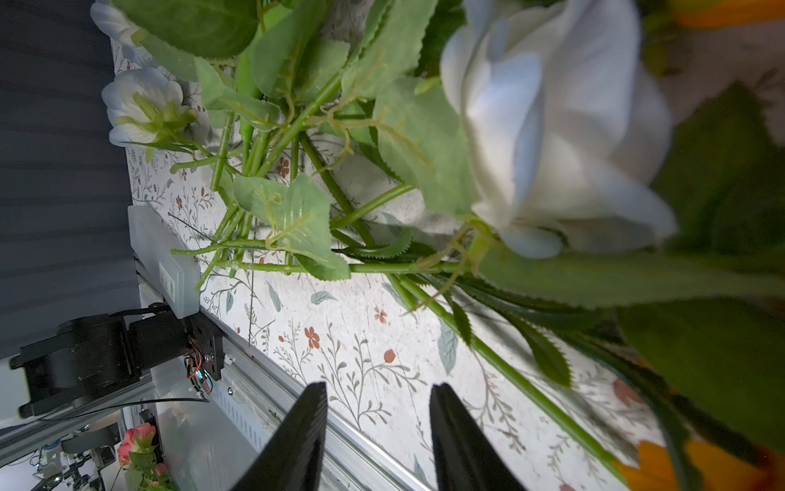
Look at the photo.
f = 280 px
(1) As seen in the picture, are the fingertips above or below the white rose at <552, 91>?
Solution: In the picture, the fingertips are below the white rose at <552, 91>.
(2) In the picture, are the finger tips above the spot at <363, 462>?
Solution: Yes.
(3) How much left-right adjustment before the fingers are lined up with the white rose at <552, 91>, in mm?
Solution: Just about 36 mm right.
